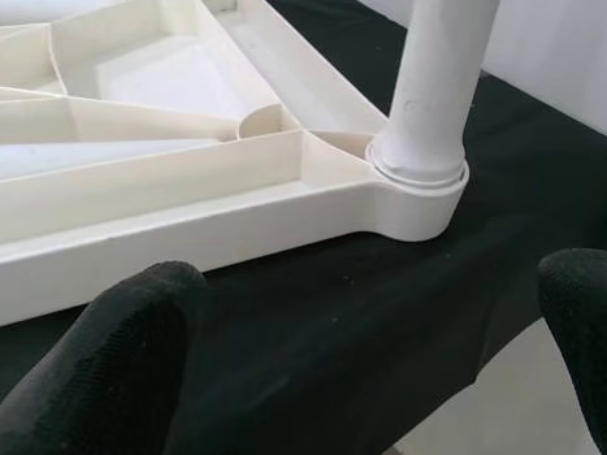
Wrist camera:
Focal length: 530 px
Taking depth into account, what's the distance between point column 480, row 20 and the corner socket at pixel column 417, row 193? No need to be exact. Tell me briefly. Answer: Roughly 9 cm in a straight line.
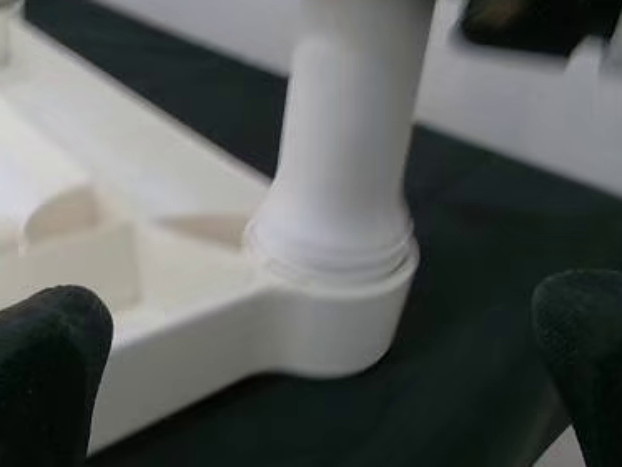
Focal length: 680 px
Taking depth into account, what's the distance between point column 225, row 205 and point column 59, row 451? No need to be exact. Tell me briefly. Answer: Roughly 22 cm in a straight line.
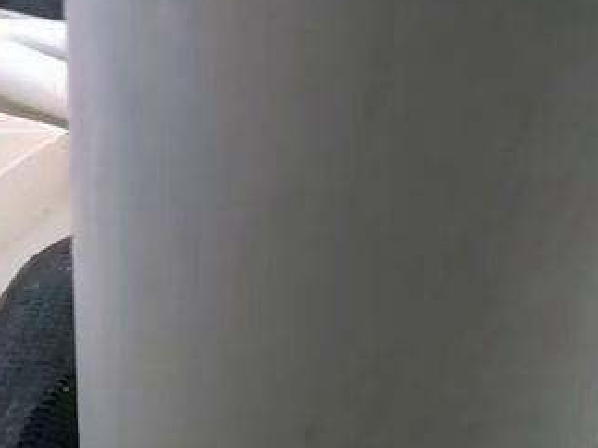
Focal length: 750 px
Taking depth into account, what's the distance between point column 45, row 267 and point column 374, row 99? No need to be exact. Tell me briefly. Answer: Roughly 4 cm in a straight line.
